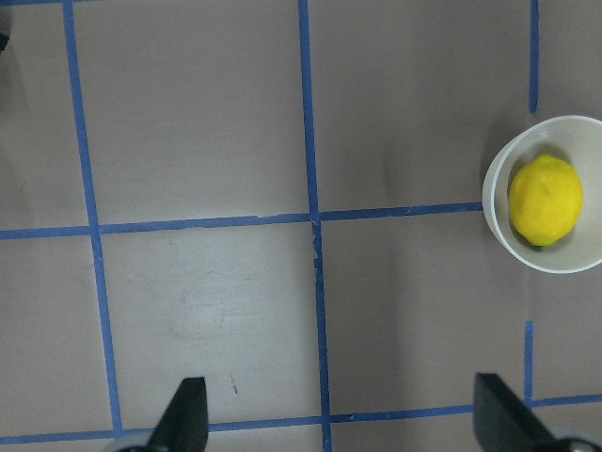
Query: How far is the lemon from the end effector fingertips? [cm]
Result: 36.0
